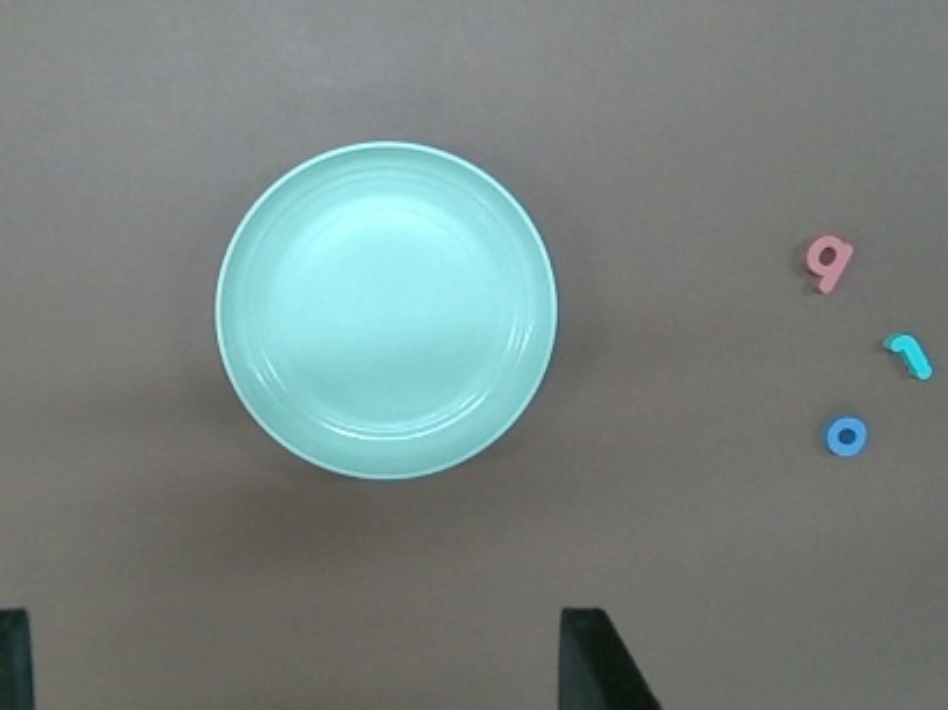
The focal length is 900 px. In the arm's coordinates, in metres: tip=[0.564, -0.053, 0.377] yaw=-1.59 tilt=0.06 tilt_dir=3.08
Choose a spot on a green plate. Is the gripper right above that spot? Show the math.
Green plate: at (384, 313)
Going straight down, the gripper lands at: (338, 301)
Error right in the image ≈ 0.027 m
Error up in the image ≈ -0.007 m
Image right, in the arm's axes = (cos(yaw), sin(yaw)) = (cos(-1.59), sin(-1.59)) = (-0.019, -1.000)
Image up, in the arm's axes = (-sin(yaw), cos(yaw)) = (1.000, -0.019)
Move = error right * image right + error up * image up = 0.027 * (-0.019, -1.000) + (-0.007) * (1.000, -0.019) = (-0.008, -0.027) m
Goal = tip + move = (0.564, -0.053) + (-0.008, -0.027) = (0.556, -0.080) m
Length of the move = sqrt((-0.008)^2 + (-0.027)^2) = 0.028 m
Lined up (within 0.02 m)? 0.028 >= 0.02, so no
